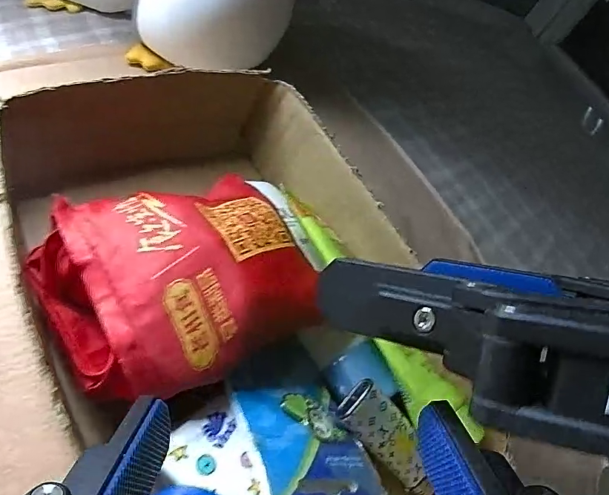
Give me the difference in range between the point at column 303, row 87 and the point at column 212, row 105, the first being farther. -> 13.6 cm.
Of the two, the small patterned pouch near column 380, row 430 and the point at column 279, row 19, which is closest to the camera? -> The small patterned pouch near column 380, row 430.
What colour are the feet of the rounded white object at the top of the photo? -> The feet are yellow.
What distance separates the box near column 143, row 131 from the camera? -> 24.7 cm.
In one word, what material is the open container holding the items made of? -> Cardboard
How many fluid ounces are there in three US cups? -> There are 24 US fluid ounces in three US cups.
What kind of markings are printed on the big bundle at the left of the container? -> It has gold lettering and gold emblems printed on it.
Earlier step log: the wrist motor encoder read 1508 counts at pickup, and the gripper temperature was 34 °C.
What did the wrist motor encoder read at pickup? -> The wrist motor encoder read 1508 counts at pickup.
